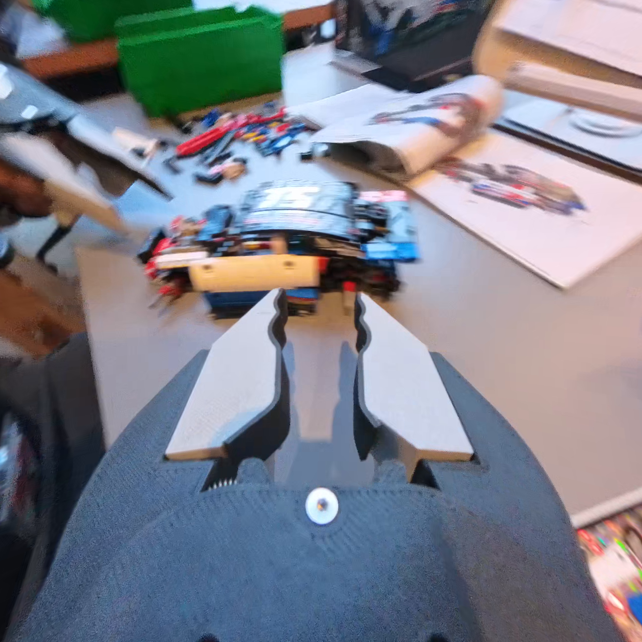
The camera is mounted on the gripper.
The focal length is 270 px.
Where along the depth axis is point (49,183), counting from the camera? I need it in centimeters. 22.5 cm
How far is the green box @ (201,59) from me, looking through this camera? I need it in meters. 0.463 m
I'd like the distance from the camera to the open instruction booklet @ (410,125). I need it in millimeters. 322 mm
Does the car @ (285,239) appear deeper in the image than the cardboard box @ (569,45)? No
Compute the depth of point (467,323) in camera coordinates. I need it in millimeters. 220 mm
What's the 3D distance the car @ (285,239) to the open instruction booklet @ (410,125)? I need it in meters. 0.250 m
